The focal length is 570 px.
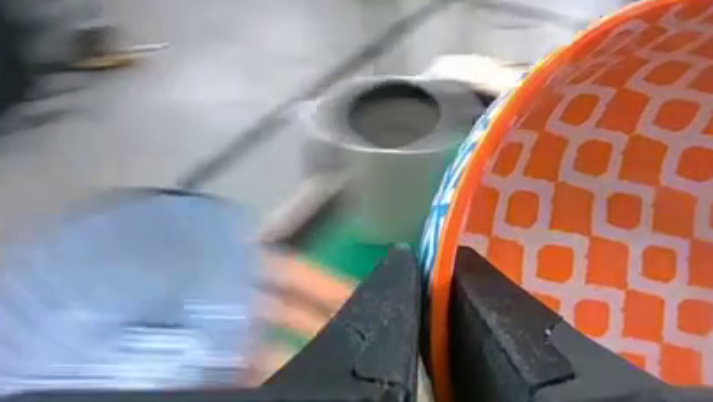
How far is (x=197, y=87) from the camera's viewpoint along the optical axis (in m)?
2.43

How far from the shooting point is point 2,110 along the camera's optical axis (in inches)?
88.17

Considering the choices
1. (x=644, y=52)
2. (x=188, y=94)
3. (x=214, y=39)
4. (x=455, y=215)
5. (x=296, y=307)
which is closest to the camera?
(x=455, y=215)

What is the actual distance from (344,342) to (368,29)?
2.83 m

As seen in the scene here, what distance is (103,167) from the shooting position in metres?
2.04

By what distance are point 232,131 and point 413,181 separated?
1765 millimetres

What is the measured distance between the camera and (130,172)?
202.0cm

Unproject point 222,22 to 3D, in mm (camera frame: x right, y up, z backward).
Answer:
(-681, 909, -2892)

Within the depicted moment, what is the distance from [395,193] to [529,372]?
1.514 feet

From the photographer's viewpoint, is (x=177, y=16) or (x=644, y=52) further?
(x=177, y=16)

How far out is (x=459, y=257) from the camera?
99 mm

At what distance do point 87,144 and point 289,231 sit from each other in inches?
70.59

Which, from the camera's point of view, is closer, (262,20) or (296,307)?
(296,307)

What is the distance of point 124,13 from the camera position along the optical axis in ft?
9.82

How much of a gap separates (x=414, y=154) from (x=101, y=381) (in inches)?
11.45

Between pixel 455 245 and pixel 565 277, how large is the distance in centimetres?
7.1

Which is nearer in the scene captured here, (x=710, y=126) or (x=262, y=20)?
(x=710, y=126)

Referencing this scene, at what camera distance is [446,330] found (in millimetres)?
89

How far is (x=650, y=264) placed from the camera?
0.15m

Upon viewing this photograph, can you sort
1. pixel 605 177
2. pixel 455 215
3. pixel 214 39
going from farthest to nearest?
pixel 214 39, pixel 605 177, pixel 455 215

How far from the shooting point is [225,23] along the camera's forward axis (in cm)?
287.4

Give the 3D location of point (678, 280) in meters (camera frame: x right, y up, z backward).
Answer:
(0.088, -0.022, -0.154)

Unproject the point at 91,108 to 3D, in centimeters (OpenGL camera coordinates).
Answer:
(-106.9, 37.3, -232.9)
